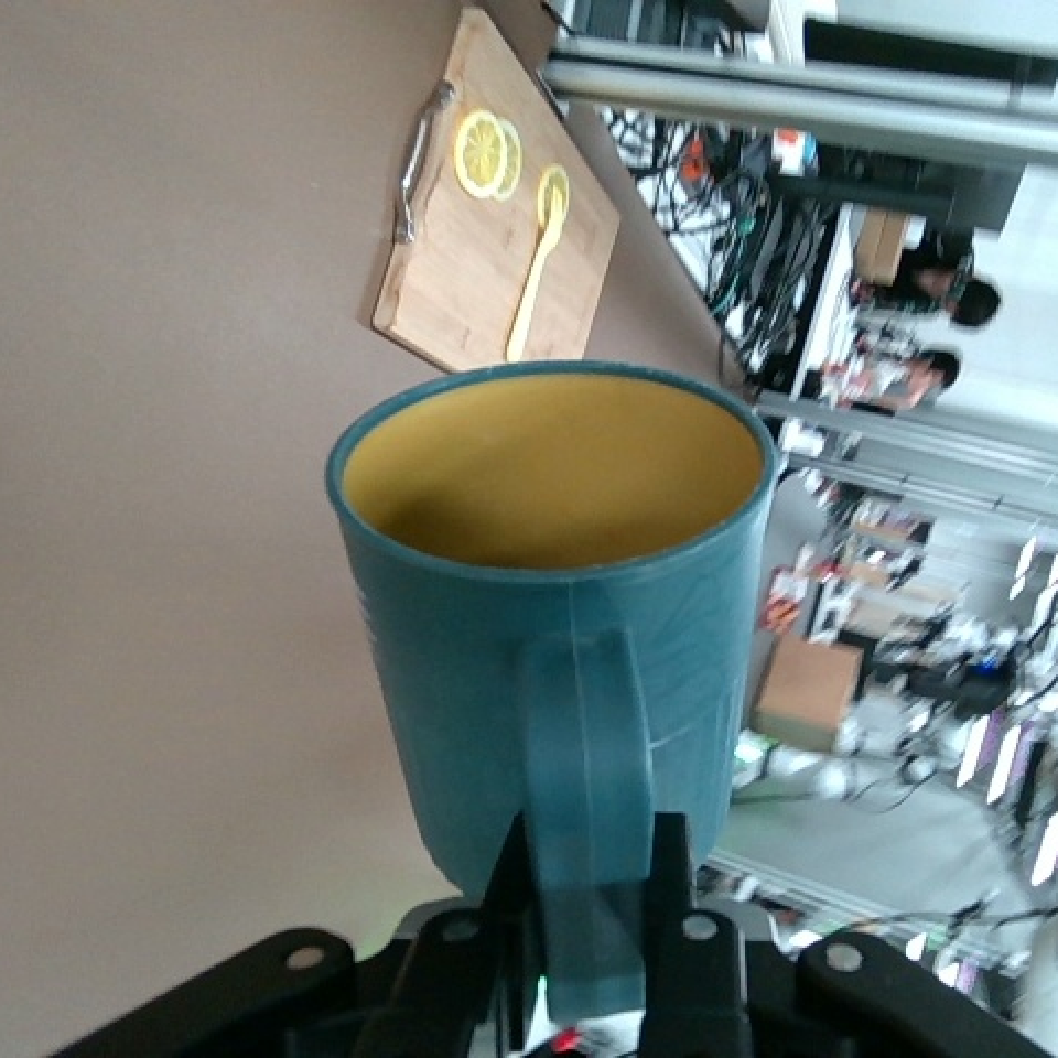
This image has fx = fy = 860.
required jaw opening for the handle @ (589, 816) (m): 0.017
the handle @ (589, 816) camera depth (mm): 117
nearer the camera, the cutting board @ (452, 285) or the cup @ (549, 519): cup
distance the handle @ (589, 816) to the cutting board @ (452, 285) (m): 0.598
